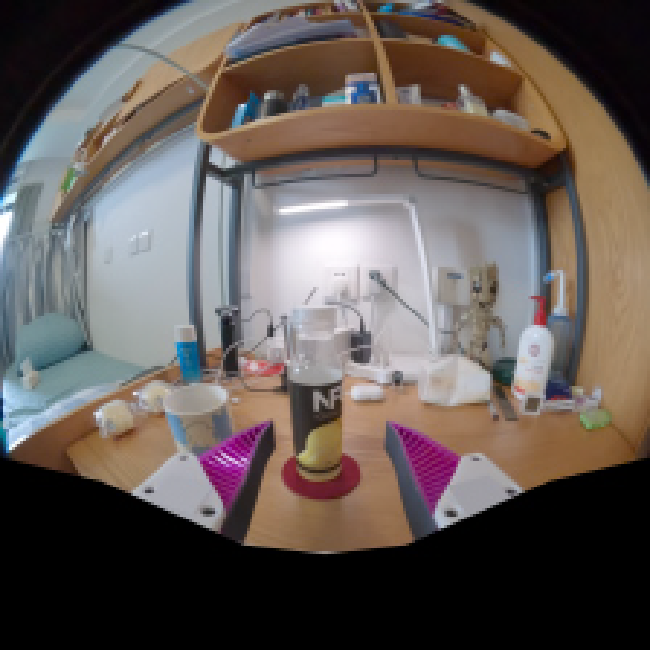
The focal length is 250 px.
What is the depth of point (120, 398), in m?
0.326
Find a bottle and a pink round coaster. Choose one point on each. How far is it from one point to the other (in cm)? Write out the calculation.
Bottle: pixel (314, 367), depth ≈ 22.3 cm
Pink round coaster: pixel (349, 480), depth ≈ 24.1 cm
Offset in the image plane ≈ 13.9 cm
Depth offset = 24.1 − 22.3 = 1.8 cm
Total distance = √(offset in the image plane² + depth offset²) = √(13.9² + 1.8²) = 14.0 cm
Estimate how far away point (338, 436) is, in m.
0.239
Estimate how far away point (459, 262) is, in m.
0.569
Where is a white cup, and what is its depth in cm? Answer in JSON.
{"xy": [207, 428], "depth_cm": 23.3}
